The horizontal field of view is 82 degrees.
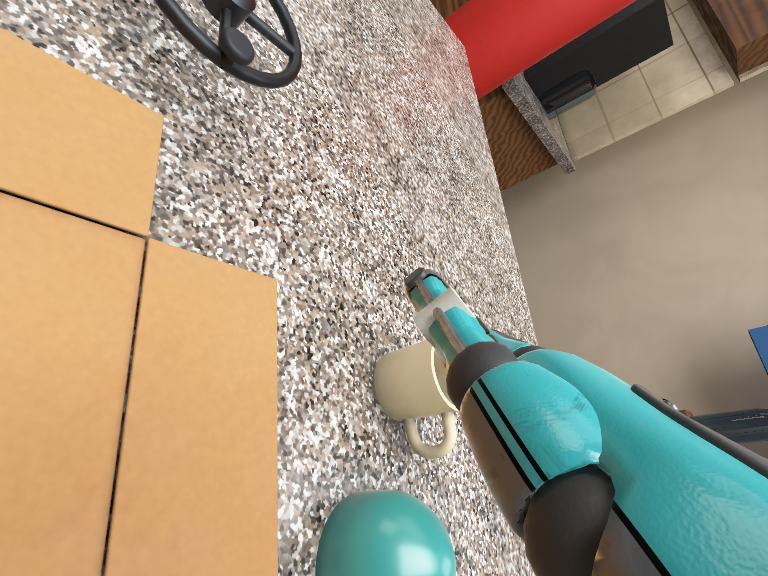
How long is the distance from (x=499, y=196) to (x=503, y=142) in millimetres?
1214

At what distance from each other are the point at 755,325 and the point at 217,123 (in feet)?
7.76

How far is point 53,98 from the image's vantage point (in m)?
0.26

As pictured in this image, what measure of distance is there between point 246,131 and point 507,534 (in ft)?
1.71

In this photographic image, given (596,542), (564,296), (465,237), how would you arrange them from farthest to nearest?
1. (564,296)
2. (465,237)
3. (596,542)

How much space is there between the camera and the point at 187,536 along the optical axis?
23.7cm

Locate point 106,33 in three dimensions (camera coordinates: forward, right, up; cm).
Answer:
(31.3, -19.7, 18.1)

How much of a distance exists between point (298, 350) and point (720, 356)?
2269 millimetres

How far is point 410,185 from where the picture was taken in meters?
0.62

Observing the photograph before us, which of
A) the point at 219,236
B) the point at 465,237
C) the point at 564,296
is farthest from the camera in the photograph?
the point at 564,296

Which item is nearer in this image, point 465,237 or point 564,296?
point 465,237

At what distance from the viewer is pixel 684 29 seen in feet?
6.60

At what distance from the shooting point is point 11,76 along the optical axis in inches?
9.56

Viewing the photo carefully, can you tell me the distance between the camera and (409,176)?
62.9cm

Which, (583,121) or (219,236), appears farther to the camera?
(583,121)

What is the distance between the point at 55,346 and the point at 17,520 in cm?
7.8

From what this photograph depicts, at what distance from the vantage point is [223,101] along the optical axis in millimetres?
383

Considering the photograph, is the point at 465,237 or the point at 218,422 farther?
the point at 465,237

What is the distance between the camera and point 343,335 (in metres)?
0.41

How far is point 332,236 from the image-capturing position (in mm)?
442

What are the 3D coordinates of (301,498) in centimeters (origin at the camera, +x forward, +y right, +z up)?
(31.3, -5.9, -15.0)

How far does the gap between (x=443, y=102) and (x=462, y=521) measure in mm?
728

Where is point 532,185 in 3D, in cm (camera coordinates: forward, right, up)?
(278.1, 93.7, 64.7)
